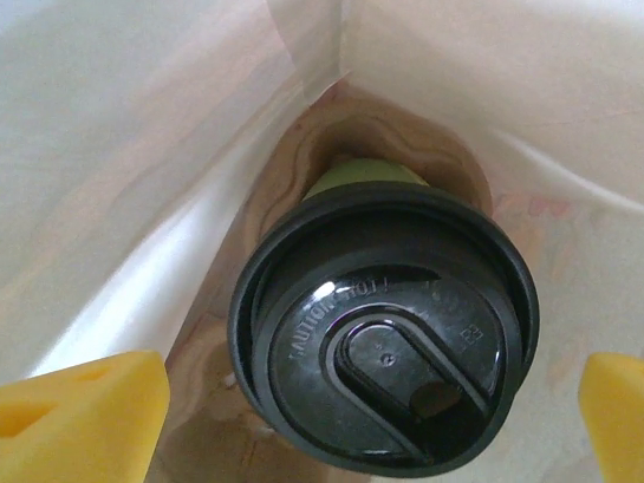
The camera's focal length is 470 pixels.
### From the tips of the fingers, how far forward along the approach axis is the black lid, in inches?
0.8 inches

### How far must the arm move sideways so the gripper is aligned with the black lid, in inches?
right by 0.1 inches

